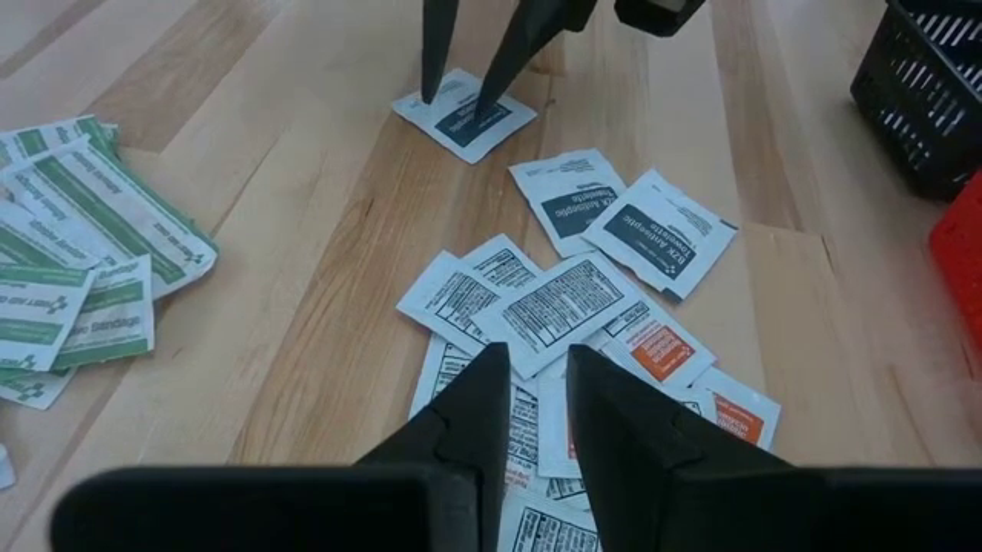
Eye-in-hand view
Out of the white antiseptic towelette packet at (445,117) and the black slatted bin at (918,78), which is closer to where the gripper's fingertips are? white antiseptic towelette packet
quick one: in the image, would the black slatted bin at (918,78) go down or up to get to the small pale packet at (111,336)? down
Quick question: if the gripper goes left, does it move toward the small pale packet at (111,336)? Yes
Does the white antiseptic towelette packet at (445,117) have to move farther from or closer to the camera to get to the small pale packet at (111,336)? closer
